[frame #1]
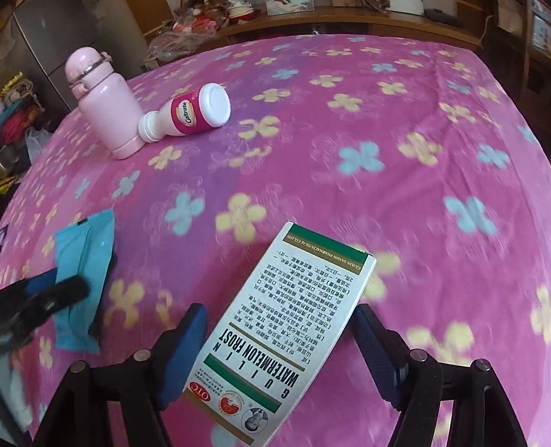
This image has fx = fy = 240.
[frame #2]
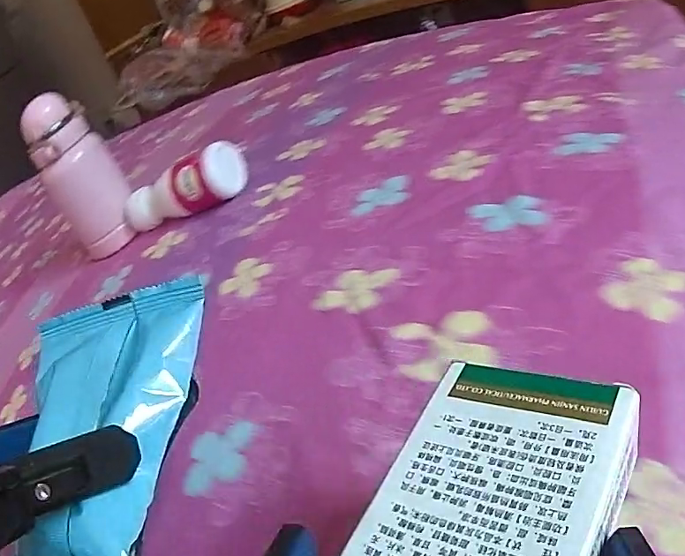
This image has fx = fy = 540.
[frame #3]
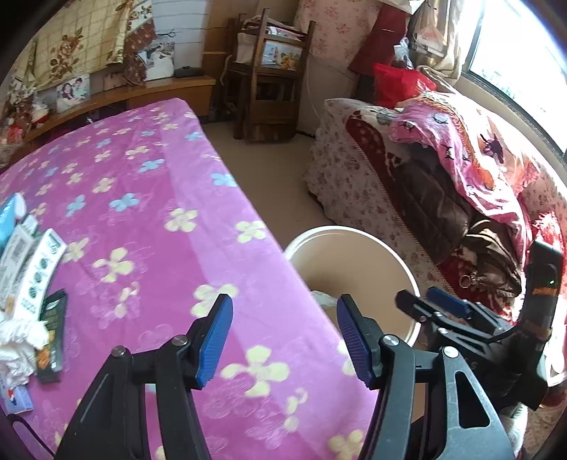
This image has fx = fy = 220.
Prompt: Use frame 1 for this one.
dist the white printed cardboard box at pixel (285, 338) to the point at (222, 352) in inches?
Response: 1.2 inches.

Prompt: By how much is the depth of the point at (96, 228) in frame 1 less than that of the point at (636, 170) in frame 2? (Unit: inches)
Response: 4.3 inches.

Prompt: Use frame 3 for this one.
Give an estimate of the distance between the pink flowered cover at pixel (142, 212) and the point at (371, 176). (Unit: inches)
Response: 25.3 inches.

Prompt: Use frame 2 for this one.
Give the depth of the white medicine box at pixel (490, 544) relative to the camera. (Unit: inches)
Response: 3.5 inches.

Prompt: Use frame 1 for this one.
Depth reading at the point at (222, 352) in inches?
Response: 3.8 inches.

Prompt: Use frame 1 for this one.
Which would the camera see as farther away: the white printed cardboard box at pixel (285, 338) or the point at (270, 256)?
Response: The point at (270, 256).

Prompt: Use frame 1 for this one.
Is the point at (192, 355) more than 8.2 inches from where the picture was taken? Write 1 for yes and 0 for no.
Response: 0

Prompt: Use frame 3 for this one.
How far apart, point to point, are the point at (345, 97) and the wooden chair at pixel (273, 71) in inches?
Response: 21.9 inches.

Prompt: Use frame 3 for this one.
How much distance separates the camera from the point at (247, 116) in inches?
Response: 44.7 inches.

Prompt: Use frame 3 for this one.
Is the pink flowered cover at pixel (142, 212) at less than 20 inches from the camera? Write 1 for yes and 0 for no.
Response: 1

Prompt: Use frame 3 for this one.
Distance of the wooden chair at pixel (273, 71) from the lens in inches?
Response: 39.9 inches.

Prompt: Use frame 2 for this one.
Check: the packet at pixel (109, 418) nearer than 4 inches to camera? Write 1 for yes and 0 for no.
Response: 0

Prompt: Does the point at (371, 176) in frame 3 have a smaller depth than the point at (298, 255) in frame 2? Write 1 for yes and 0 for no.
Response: 0

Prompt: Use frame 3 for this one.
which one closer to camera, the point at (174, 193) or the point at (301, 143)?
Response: The point at (174, 193).

